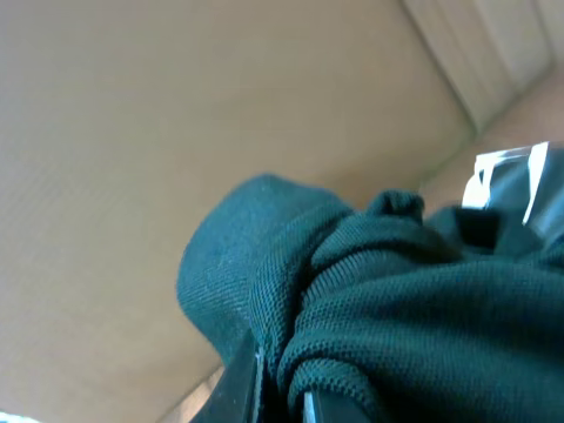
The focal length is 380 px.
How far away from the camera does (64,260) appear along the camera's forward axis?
0.42 metres

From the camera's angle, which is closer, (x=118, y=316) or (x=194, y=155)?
(x=194, y=155)

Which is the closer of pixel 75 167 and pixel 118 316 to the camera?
pixel 75 167

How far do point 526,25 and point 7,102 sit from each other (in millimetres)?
536

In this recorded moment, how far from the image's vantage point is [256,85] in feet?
1.27

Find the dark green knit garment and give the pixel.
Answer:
[440, 317]

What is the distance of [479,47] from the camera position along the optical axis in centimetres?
41.8

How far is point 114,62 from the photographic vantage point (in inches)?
13.90

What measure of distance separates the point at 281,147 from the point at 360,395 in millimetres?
371

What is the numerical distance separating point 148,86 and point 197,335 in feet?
1.02

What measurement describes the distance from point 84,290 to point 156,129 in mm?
207

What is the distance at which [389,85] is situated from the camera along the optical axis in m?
0.42

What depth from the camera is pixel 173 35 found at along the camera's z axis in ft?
1.16

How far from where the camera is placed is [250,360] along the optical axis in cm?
7.4

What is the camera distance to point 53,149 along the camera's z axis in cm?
37.2

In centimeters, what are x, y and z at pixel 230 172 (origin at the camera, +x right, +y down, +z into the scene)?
(-5.6, -4.3, 41.8)

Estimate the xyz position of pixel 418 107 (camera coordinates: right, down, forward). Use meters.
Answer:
(0.158, -0.120, 0.436)

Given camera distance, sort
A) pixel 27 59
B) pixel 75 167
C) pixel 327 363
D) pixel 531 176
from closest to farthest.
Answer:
pixel 327 363 → pixel 531 176 → pixel 27 59 → pixel 75 167
